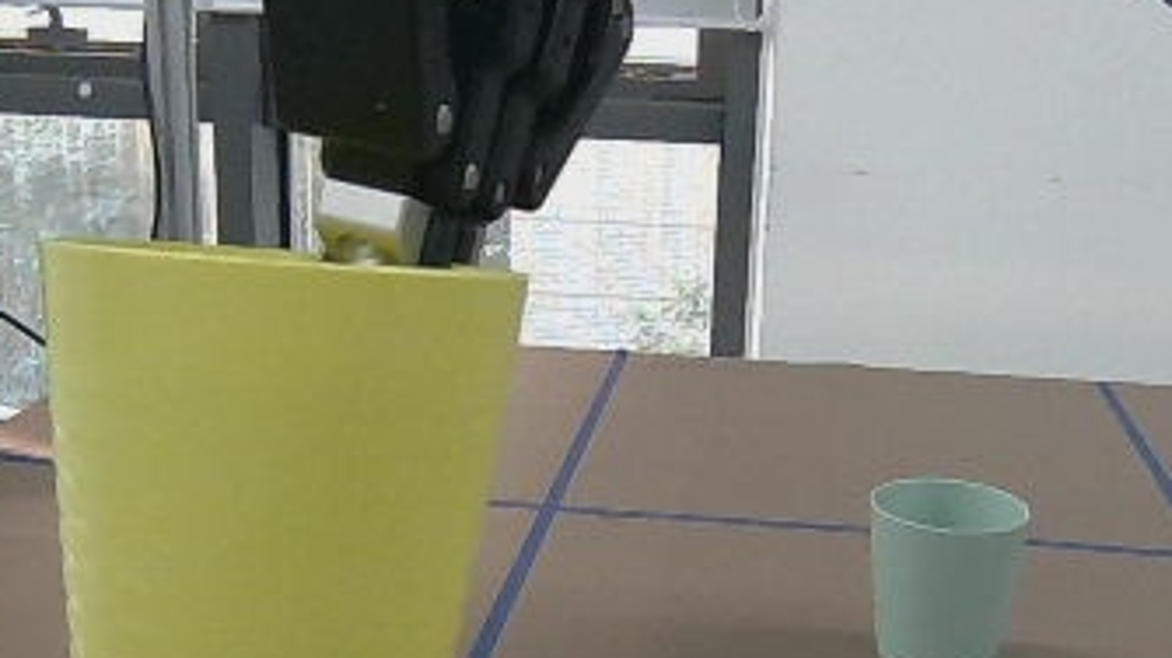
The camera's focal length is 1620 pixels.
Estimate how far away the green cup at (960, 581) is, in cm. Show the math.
True size ≈ 6.6 cm
Edge pixels: (876, 581), (1016, 581)
Size in pixels = 1016 - 876 = 140 px
Distance = focal length · true size / size in pixels = 1620 · 6.6 / 140 = 76.4 cm
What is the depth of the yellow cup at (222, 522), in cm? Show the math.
True size ≈ 6.6 cm
Edge pixels: (61, 510), (476, 543)
Size in pixels = √((476 - 61)² + (543 - 510)²) = 416 px
Distance = focal length · true size / size in pixels = 1620 · 6.6 / 416 = 25.7 cm
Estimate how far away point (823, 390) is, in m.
1.268
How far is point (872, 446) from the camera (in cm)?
113.8
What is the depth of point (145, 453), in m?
0.246
